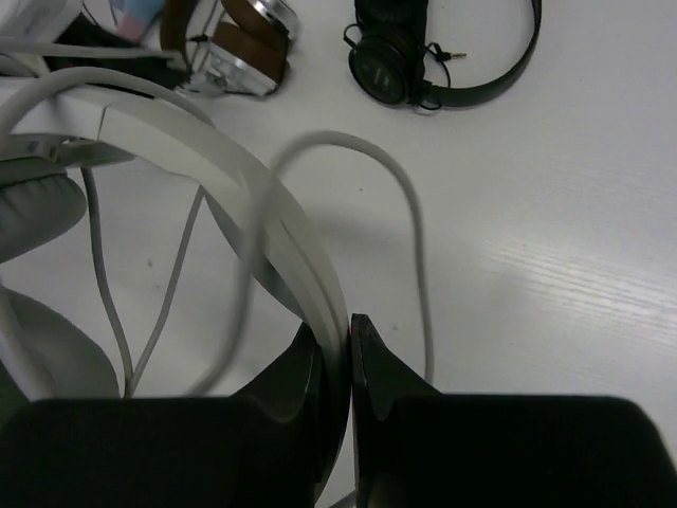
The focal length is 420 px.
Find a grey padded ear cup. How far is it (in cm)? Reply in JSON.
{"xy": [43, 203], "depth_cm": 11.4}
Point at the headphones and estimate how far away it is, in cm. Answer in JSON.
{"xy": [391, 50], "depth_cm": 35.4}
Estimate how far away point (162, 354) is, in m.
0.507
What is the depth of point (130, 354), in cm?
52.7
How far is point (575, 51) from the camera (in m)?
0.358
